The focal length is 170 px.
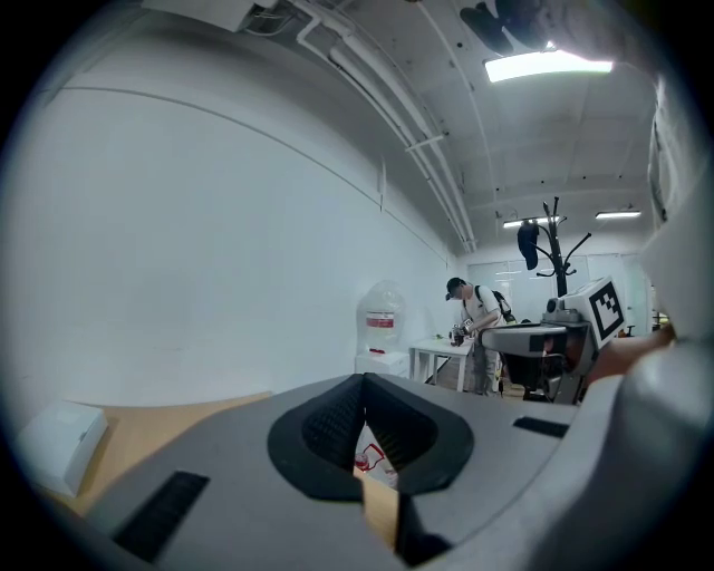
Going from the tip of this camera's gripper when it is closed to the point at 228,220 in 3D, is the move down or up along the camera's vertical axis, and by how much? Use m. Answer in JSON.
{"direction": "up", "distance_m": 0.352}

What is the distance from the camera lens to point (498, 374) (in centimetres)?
148.1

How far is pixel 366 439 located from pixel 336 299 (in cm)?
86.5

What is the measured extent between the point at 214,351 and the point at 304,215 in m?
0.835

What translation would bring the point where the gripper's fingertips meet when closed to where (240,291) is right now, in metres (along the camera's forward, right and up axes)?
(0.541, -0.545, 0.030)

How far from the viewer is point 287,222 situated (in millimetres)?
840

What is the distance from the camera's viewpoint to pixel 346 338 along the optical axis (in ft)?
3.672

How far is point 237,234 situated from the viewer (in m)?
0.643

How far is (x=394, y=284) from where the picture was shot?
1.186 metres

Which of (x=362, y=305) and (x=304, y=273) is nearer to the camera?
(x=304, y=273)

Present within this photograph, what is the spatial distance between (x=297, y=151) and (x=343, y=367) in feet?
4.854

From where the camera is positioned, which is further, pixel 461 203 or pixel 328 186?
pixel 461 203

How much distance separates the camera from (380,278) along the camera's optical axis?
1.477 metres

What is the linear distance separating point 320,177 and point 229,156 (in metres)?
0.592

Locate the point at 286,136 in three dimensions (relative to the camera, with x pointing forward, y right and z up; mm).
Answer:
(808, -483, 963)

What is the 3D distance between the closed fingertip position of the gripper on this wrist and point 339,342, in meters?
1.024

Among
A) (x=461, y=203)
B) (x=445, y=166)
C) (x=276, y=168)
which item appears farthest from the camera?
(x=461, y=203)

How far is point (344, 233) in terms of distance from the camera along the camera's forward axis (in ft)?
3.819

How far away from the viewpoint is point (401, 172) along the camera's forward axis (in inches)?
81.04

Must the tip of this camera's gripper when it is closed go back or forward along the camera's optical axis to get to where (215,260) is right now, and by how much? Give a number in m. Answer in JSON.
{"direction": "forward", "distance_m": 0.464}

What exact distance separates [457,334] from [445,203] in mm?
1877

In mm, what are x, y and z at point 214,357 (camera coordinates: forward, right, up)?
(537, -612, -297)

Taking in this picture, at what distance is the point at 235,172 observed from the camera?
0.615 m

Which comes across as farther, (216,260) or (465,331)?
(465,331)

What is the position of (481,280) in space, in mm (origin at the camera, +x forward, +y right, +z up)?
(3894, 3164, 159)

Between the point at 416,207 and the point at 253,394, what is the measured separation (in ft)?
8.970

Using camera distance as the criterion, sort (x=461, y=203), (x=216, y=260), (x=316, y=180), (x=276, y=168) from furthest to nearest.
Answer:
(x=461, y=203), (x=316, y=180), (x=276, y=168), (x=216, y=260)
